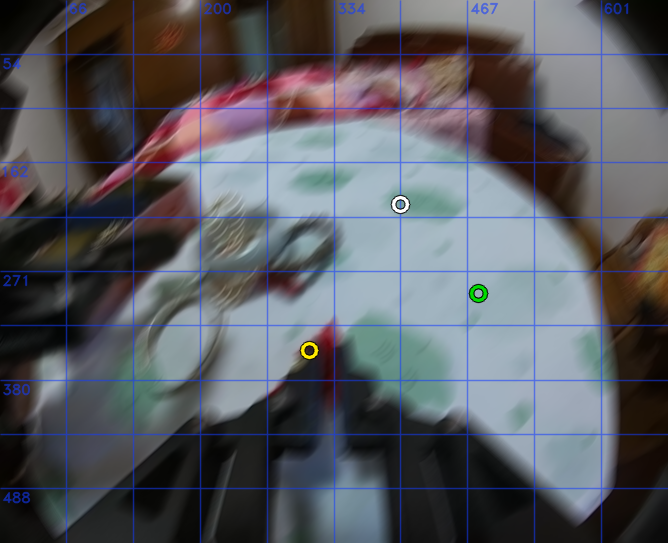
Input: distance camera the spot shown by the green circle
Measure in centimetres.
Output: Maybe 14.4 centimetres.
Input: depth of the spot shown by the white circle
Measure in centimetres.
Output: The spot shown by the white circle sits about 21.3 centimetres away.
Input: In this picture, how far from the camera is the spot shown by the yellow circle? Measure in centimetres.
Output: Around 11.2 centimetres.
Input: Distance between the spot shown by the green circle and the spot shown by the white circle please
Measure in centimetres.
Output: Approximately 10.7 centimetres.
